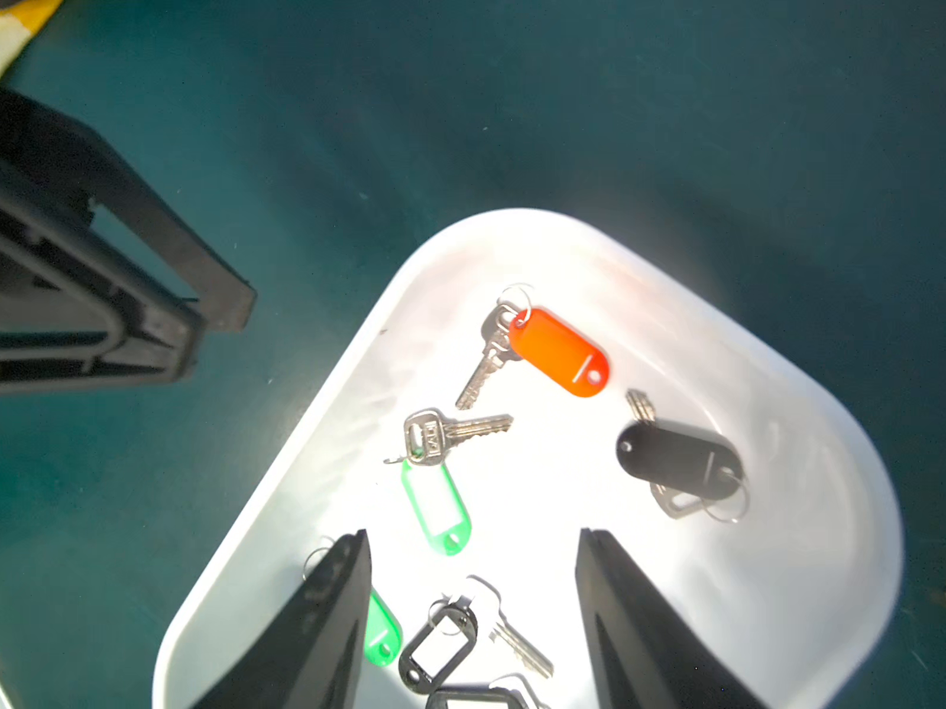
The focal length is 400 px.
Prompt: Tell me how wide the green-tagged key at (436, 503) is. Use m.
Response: Roughly 0.024 meters.

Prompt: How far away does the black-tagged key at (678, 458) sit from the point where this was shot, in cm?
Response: Roughly 16.6 centimeters.

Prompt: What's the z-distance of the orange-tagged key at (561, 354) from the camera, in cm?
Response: Roughly 17.8 centimeters.

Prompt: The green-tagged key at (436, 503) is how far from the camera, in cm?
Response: Roughly 19.3 centimeters.

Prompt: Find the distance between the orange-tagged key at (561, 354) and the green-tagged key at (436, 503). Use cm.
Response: Roughly 9.0 centimeters.

